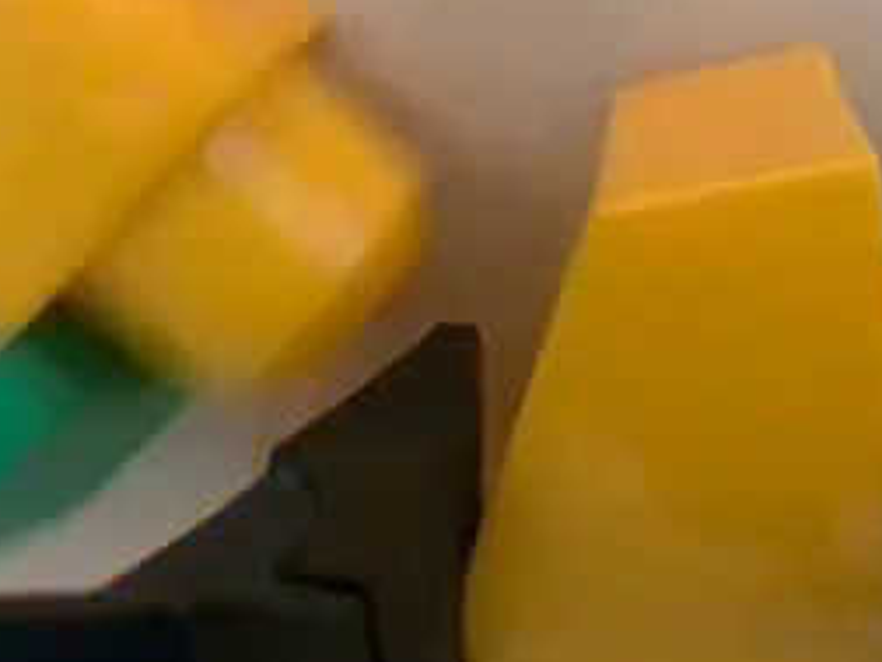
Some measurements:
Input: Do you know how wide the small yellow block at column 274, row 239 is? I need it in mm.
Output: The small yellow block at column 274, row 239: about 28 mm.
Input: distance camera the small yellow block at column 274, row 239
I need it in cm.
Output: The camera is 9.2 cm from the small yellow block at column 274, row 239.
